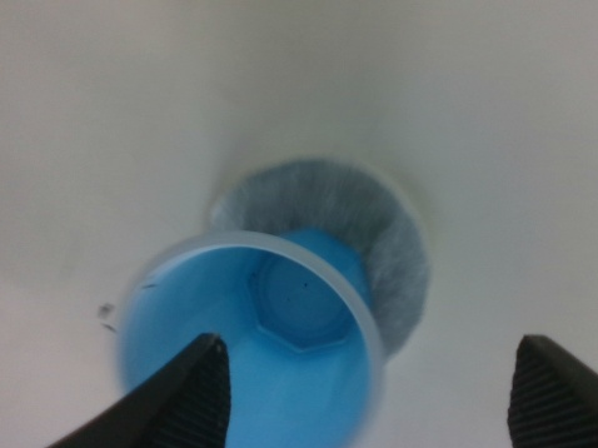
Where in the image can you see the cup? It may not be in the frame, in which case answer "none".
column 253, row 328

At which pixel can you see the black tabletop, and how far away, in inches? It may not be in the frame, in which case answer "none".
none

